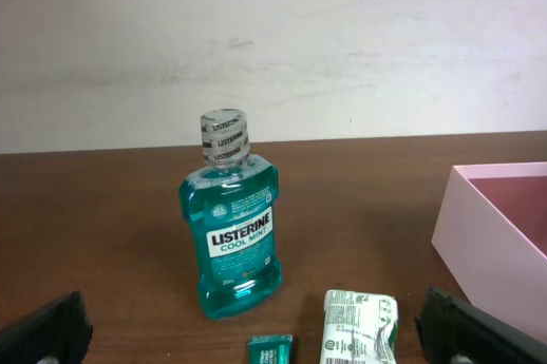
end effector tip to the mouthwash bottle at 228,192 distance: 14.6 centimeters
